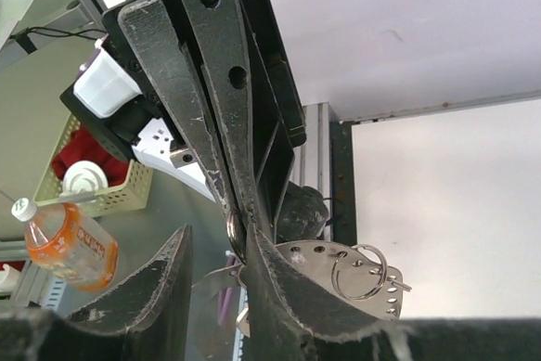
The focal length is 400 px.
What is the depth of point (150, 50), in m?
0.17
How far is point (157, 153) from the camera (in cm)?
50.0
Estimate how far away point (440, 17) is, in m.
0.58
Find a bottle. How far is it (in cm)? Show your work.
Pixel: (72, 248)
Endpoints: (12, 208), (115, 270)
Size in pixels = sqrt((115 - 12)^2 + (270 - 208)^2) = 120 px
Actual size ≈ 19.4 cm
Depth = focal length * actual size / size in pixels = 400 * 19.4 / 120 = 64.7 cm
